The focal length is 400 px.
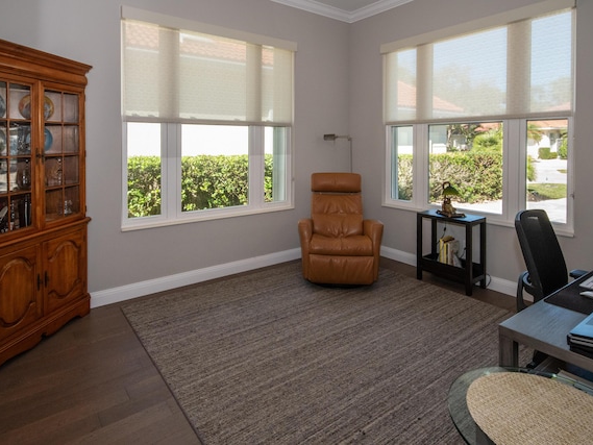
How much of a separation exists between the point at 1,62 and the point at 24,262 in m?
1.28

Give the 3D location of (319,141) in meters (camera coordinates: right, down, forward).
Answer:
(0.29, -1.05, 5.16)

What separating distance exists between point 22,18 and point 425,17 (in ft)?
12.5

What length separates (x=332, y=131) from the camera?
5.27 meters

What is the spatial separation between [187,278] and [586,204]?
3.68m

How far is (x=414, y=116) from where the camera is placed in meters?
4.60

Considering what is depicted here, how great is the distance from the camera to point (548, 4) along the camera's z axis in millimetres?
3378

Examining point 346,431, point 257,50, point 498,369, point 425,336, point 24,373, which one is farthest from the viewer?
point 257,50

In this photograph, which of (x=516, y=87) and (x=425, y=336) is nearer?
(x=425, y=336)

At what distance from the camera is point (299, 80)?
4.86m

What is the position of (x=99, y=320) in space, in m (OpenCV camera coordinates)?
(-1.63, 0.81, 3.28)

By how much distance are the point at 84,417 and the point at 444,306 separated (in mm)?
2846

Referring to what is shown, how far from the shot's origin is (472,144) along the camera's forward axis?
415cm

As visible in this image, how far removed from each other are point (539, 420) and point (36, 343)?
3.03m

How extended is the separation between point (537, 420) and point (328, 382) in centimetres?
142

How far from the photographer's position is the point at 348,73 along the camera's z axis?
17.6 ft

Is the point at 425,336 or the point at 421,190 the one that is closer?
the point at 425,336

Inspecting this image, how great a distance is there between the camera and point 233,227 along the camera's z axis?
4.49 metres

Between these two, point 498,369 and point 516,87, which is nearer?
point 498,369

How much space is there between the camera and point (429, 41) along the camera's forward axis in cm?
432

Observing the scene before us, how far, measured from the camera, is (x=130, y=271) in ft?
12.4

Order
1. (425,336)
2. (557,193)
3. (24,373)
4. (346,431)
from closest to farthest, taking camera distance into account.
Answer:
1. (346,431)
2. (24,373)
3. (425,336)
4. (557,193)

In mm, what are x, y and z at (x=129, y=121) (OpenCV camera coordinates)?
(-1520, -921, 3621)
